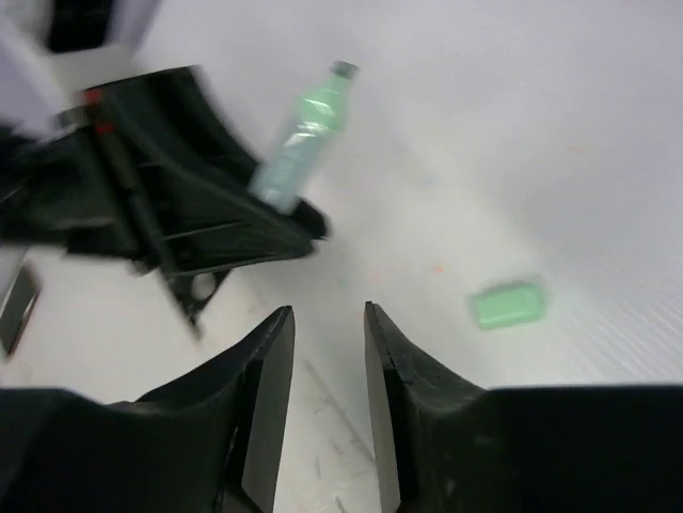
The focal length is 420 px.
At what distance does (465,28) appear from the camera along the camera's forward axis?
302mm

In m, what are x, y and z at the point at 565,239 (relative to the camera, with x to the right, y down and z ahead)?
(0.136, -0.012, 0.257)

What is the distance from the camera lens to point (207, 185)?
0.206 metres

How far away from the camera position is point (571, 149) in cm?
25.8

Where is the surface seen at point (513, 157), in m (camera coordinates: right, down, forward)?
(0.113, -0.068, 0.278)

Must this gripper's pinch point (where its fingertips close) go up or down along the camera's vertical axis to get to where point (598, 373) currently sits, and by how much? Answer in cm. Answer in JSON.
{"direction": "down", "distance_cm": 4.7}

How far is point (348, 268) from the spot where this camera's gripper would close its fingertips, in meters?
0.200

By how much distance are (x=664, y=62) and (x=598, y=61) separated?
0.033 metres

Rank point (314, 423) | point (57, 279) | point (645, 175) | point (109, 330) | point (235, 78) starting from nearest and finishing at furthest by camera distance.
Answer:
point (645, 175), point (314, 423), point (235, 78), point (109, 330), point (57, 279)

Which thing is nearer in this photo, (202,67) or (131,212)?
(131,212)

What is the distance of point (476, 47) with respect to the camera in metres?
0.297

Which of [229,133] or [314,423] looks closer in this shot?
[229,133]

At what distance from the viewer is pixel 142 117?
0.196m

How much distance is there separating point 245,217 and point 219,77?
0.316m

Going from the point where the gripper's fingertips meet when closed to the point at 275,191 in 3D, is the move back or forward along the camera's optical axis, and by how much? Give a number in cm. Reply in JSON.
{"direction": "forward", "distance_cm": 6.1}

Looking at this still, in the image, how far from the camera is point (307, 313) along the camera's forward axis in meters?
0.370

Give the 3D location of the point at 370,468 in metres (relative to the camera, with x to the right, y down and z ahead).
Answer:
(0.021, 0.161, 0.325)

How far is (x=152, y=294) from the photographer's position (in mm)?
509

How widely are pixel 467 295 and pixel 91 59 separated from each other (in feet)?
0.847

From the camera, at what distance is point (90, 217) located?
0.224 m

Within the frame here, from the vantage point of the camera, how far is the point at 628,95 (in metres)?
0.243

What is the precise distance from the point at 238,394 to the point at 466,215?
24.8 cm

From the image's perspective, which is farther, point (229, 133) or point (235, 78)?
point (235, 78)

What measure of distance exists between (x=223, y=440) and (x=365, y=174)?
30.2 centimetres

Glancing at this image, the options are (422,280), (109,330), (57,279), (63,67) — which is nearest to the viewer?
(63,67)

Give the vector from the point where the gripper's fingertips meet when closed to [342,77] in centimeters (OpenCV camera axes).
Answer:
(0.5, -9.5, 2.6)

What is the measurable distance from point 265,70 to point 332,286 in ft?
0.763
